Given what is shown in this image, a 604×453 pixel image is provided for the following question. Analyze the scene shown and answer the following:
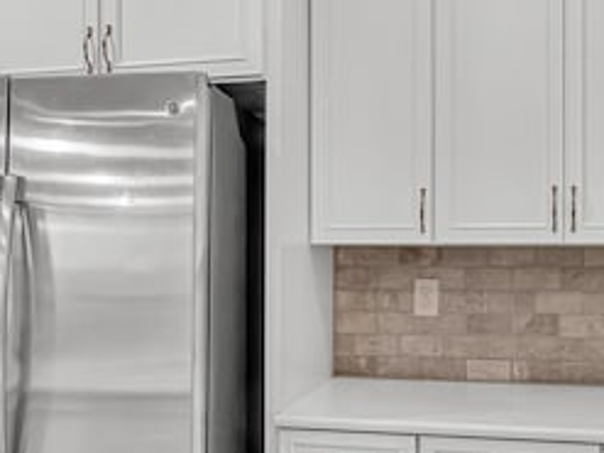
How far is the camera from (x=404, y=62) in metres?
2.49

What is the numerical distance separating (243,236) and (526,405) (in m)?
0.93

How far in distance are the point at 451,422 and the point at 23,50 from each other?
1.60 metres

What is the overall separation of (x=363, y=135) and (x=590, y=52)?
69 centimetres

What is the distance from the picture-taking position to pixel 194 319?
2.06 m

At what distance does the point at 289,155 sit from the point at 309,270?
15.4 inches

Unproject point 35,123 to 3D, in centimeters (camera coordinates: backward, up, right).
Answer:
(-217, 25, -66)

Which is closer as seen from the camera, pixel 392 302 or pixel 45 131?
pixel 45 131

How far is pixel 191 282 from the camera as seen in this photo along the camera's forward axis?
206 centimetres

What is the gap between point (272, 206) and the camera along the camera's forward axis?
230 centimetres

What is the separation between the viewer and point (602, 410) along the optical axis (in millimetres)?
2207

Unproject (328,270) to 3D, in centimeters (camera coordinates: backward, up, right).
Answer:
(-281, -15, 10)

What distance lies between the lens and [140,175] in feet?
6.91

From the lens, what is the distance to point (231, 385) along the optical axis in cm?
224

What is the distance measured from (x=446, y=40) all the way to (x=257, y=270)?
88 centimetres

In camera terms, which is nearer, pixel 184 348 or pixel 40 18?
pixel 184 348

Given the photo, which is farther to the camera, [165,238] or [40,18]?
[40,18]

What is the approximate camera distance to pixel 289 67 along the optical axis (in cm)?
235

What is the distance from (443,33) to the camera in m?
2.45

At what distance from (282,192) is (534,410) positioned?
2.99 feet

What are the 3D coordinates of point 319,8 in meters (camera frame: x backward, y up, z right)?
(-2.55, 0.65, 0.06)
